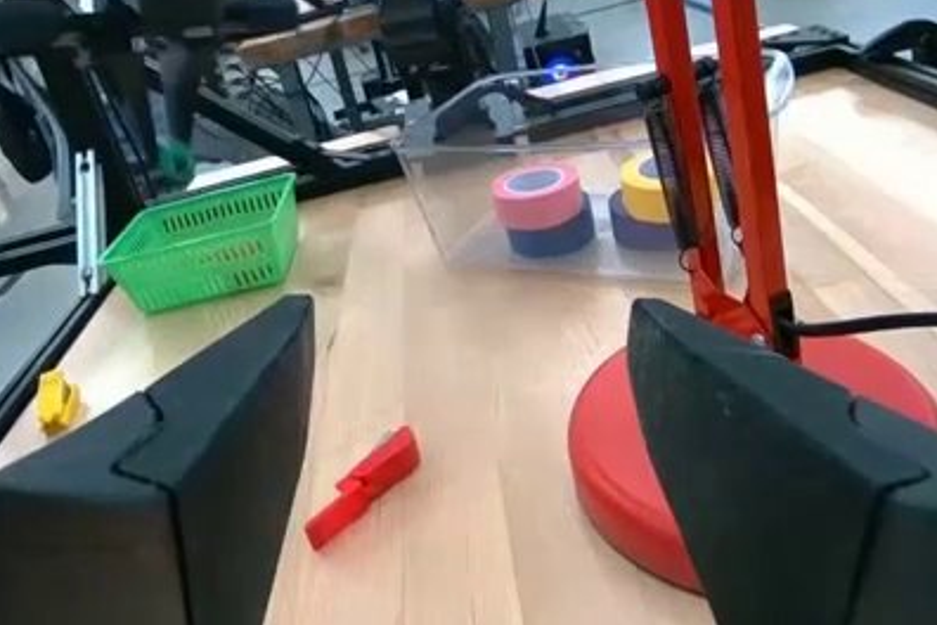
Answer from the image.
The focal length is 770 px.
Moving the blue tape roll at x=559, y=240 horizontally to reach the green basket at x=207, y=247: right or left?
left
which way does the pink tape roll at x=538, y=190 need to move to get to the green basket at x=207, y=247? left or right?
left
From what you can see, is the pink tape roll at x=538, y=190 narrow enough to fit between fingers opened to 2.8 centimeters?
no
